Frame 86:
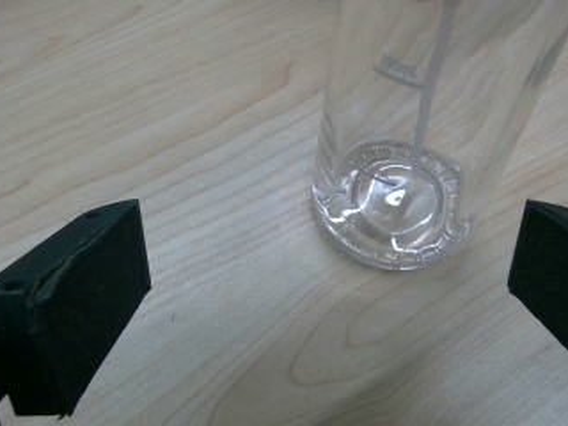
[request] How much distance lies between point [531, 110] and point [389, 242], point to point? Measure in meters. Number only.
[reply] 0.096
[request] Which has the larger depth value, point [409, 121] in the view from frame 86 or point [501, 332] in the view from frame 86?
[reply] point [409, 121] in the view from frame 86
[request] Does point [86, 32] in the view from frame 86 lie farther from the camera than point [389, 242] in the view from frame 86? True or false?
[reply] True
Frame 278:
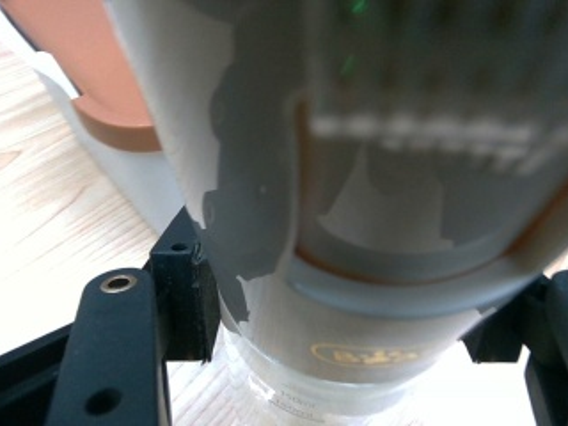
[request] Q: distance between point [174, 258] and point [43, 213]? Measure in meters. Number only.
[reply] 0.203
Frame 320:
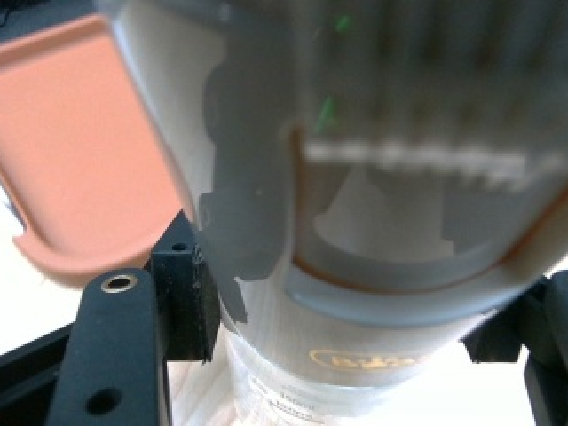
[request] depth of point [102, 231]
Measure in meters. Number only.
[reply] 0.154
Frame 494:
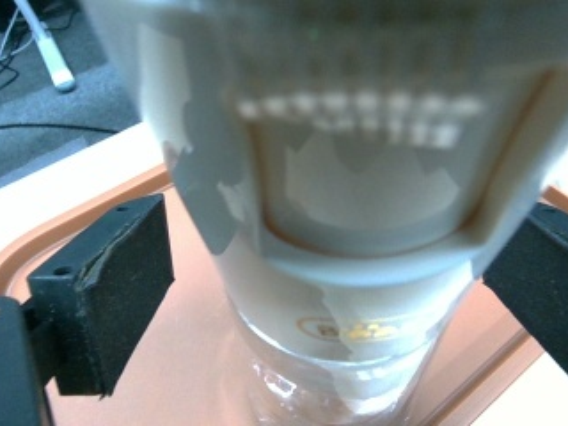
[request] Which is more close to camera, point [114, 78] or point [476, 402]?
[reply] point [476, 402]
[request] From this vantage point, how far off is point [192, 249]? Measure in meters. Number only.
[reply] 0.190
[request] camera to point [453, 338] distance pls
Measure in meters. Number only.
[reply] 0.155
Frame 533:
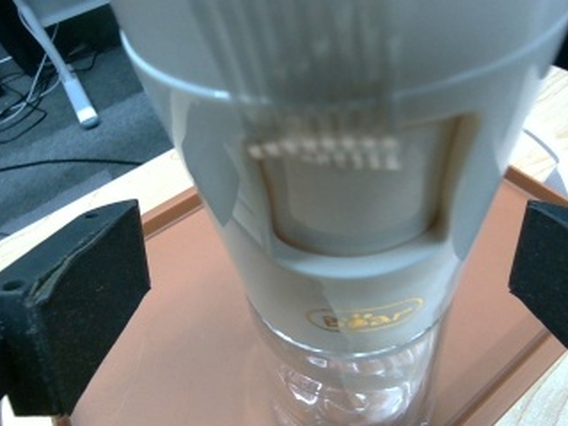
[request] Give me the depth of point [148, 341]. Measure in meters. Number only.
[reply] 0.182
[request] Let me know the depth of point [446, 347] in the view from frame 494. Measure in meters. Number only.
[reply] 0.154
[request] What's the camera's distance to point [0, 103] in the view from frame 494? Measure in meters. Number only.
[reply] 1.434
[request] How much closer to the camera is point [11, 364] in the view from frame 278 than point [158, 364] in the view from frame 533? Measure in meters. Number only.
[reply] 0.108
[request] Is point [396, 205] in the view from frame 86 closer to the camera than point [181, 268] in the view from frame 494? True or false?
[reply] True
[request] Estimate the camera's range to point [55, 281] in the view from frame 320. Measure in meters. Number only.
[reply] 0.143
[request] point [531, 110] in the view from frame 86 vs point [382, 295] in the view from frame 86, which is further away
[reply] point [531, 110] in the view from frame 86
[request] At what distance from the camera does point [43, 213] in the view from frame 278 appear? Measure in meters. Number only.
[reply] 0.241
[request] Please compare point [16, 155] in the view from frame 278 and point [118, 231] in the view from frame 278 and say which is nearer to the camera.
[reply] point [118, 231] in the view from frame 278
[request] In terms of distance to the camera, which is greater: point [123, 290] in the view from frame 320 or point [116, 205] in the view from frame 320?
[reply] point [116, 205] in the view from frame 320
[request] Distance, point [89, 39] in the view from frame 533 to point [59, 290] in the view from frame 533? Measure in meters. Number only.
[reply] 2.236
